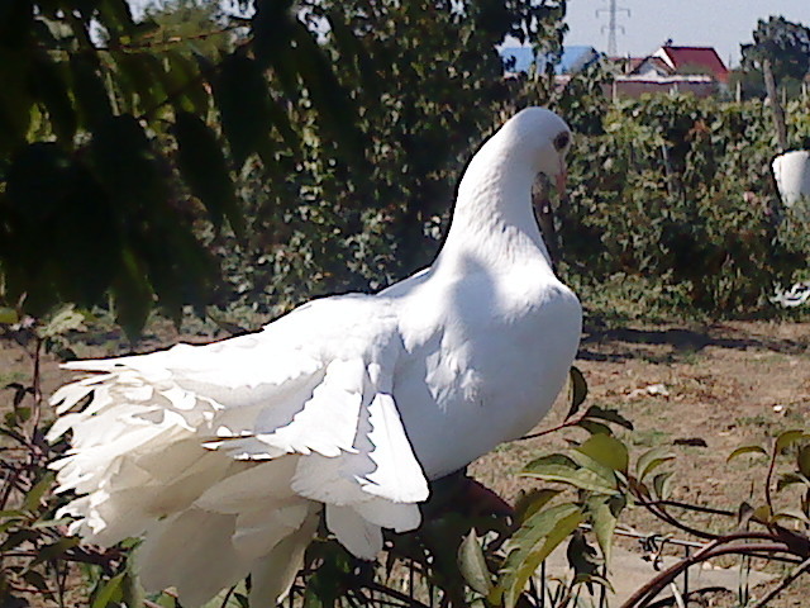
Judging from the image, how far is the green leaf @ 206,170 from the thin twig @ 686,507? Just about 329 mm.
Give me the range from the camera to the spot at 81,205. The spot at 81,205 sits about 1014 mm away.
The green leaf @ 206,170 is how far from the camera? 1043 mm or so.
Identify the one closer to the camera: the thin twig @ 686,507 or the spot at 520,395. The thin twig @ 686,507 is closer.
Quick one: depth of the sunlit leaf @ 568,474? Somewhere near 956 mm.
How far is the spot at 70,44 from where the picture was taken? 1071 mm.
